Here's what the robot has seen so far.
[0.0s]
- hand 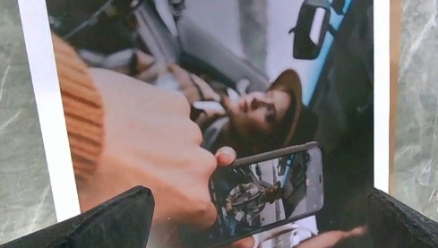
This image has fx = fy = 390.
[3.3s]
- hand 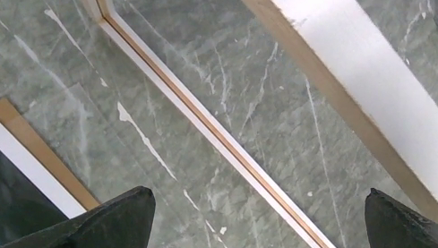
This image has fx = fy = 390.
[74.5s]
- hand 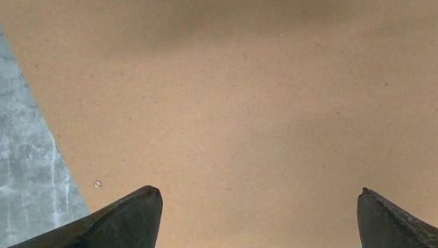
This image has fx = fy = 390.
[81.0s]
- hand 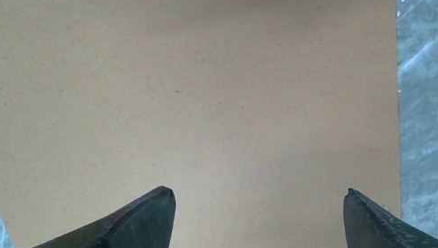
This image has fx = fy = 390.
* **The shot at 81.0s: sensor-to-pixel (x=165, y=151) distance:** 291 mm
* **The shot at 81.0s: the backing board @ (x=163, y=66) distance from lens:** 272 mm
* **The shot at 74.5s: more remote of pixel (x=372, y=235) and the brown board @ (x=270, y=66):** The brown board @ (x=270, y=66)
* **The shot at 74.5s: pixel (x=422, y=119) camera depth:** 225 mm
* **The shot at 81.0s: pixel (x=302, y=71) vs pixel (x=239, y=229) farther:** Pixel (x=239, y=229)
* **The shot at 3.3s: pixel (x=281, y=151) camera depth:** 450 mm
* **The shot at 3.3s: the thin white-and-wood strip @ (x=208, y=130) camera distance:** 435 mm
